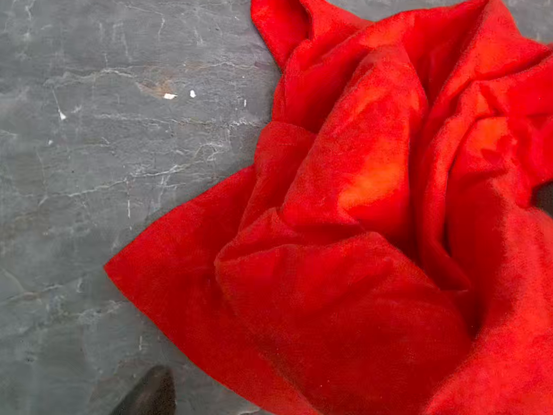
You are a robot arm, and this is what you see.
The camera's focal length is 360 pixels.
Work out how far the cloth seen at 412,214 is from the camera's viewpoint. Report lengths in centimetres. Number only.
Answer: 14.8
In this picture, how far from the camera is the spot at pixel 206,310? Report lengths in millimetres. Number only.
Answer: 166
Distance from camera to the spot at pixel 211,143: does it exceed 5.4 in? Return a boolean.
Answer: True
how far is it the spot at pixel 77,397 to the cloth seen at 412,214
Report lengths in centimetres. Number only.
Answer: 15.4
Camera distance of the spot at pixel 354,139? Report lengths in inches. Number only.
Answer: 6.0
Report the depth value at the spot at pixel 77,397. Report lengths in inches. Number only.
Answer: 6.0
